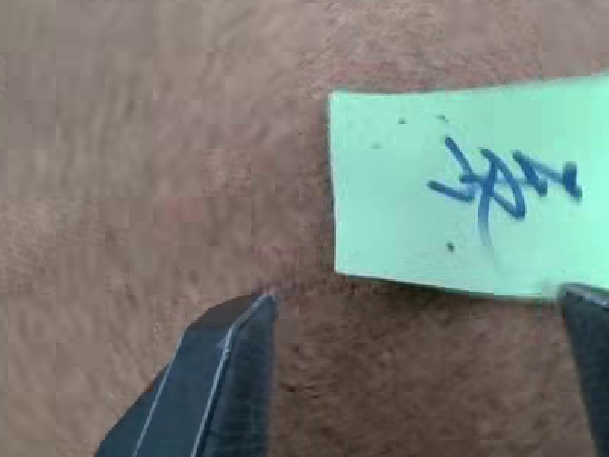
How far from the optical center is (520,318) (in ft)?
0.362

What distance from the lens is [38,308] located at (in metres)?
0.120

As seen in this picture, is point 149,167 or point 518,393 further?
point 149,167

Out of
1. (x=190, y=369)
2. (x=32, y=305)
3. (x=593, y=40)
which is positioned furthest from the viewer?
(x=593, y=40)

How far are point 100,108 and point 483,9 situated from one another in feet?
0.323

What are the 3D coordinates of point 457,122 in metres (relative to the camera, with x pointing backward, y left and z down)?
(-0.134, -0.035, -0.024)

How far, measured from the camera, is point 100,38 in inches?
6.23

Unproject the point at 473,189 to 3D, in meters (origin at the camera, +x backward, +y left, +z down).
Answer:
(-0.125, -0.036, -0.008)

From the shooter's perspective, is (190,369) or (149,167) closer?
(190,369)

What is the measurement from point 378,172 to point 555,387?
0.056m

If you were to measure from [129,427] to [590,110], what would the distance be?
11.9 cm

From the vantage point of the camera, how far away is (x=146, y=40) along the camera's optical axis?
15.7 centimetres

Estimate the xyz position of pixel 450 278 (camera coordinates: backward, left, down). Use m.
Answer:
(-0.115, -0.028, 0.010)

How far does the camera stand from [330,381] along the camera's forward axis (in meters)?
0.108

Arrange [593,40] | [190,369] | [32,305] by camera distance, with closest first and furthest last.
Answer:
[190,369] → [32,305] → [593,40]

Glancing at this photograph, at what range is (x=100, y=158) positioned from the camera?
13.8 centimetres

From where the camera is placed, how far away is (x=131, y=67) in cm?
15.2

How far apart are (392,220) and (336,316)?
0.077ft

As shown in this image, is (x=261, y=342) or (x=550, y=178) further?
(x=550, y=178)

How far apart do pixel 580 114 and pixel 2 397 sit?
5.26 inches

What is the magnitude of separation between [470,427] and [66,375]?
0.075m

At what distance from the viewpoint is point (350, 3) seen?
159 mm

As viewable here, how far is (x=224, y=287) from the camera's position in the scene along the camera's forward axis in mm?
119
